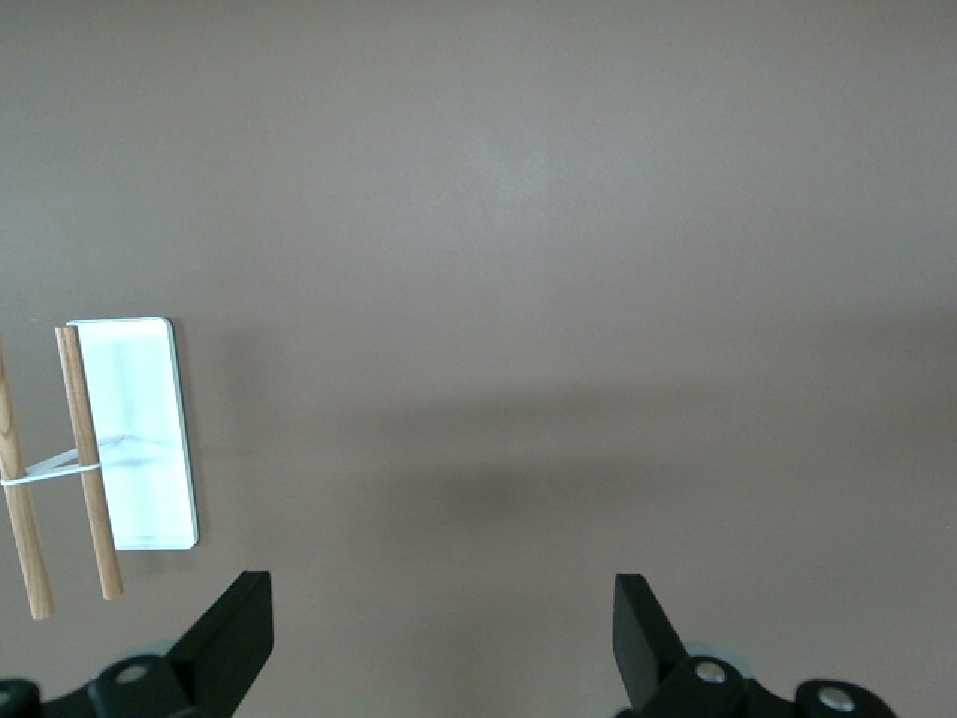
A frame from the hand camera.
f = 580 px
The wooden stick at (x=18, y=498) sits 46.3 centimetres from the camera.
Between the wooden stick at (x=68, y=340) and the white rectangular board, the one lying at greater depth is the white rectangular board.
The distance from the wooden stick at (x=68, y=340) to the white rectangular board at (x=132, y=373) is 10.8 centimetres.
